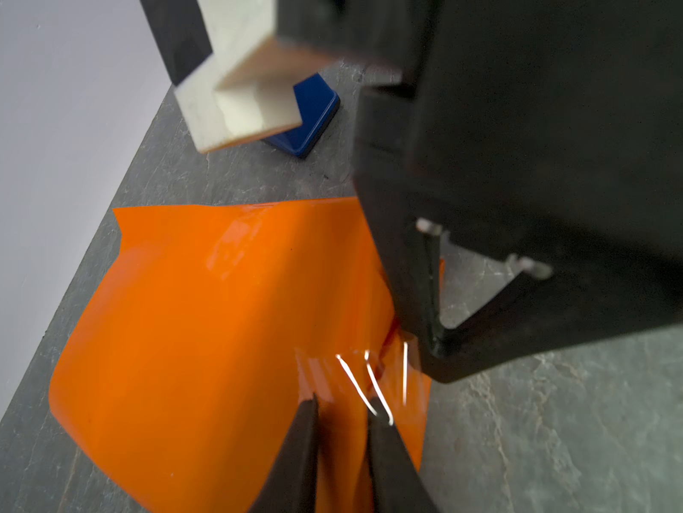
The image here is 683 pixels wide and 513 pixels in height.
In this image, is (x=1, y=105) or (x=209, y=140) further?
(x=1, y=105)

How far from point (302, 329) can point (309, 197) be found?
14.5cm

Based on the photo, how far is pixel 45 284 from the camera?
37.3 cm

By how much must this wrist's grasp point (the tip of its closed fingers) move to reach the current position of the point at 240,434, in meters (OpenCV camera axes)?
(-0.036, 0.013, 0.014)

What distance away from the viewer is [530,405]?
13.5 centimetres

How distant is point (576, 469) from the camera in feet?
0.40

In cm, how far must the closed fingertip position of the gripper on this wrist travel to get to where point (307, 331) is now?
2.9

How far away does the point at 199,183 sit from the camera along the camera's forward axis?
315 millimetres

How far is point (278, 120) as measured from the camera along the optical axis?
0.09 meters

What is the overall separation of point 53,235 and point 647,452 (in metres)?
0.57

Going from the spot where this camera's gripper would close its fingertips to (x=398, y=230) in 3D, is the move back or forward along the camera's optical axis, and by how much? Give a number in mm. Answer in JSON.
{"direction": "back", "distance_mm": 28}

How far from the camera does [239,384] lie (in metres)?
0.12

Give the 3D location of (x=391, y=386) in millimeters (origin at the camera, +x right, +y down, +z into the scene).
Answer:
(16, 38, 92)

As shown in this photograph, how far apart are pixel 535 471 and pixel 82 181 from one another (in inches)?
21.39

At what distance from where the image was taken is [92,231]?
40.4 cm

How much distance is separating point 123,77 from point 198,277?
430 millimetres

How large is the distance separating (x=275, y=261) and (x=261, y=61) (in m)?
0.08

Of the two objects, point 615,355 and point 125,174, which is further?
point 125,174

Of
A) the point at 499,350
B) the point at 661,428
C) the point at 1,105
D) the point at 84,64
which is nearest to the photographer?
the point at 499,350

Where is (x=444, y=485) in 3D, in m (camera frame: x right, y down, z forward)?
(0.049, 0.102, 0.139)

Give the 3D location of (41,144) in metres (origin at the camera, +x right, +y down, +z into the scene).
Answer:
(-0.378, -0.132, 0.355)

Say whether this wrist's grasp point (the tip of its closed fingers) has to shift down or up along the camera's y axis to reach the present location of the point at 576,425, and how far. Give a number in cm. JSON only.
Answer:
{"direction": "down", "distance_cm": 1.8}

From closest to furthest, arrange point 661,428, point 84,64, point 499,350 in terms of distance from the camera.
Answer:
point 499,350 < point 661,428 < point 84,64

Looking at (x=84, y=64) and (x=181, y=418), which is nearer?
(x=181, y=418)

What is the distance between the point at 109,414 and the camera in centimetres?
15.5

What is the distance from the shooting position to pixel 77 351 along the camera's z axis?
7.30 inches

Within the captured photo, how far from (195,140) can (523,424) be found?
175 millimetres
